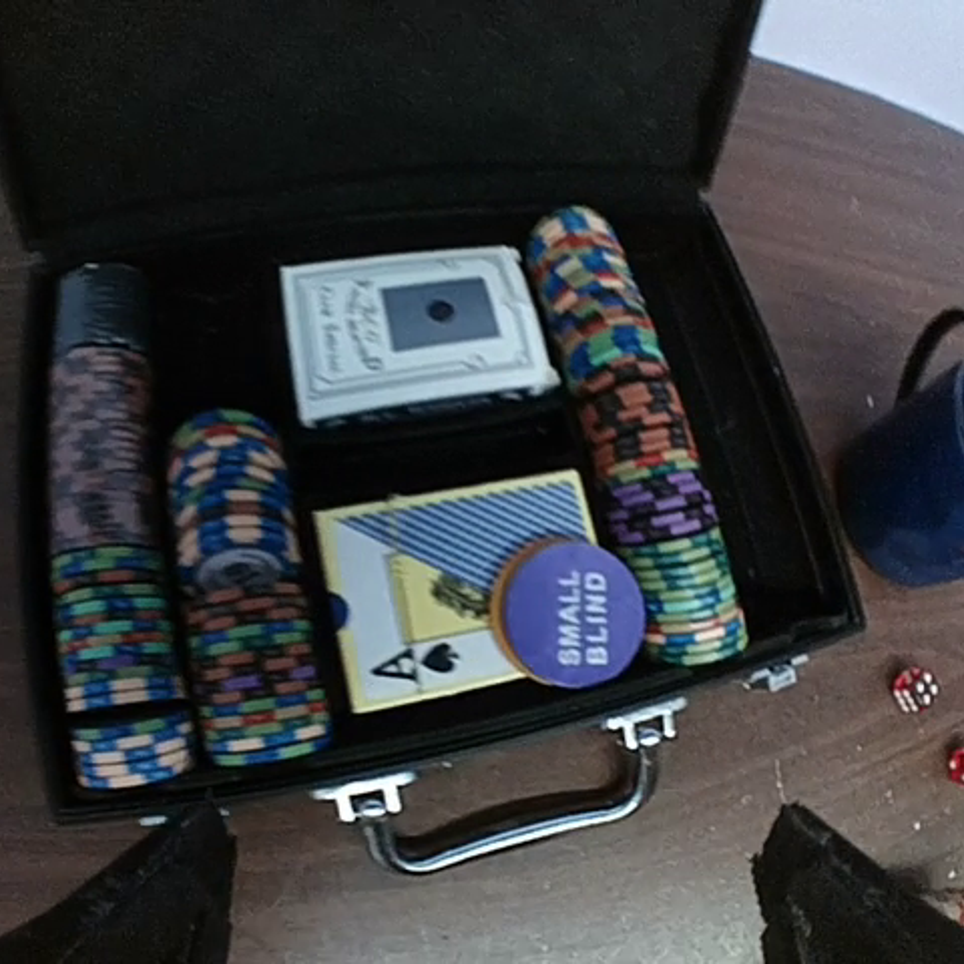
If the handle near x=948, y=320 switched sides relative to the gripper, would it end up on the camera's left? yes
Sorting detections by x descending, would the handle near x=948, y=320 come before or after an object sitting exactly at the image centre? before
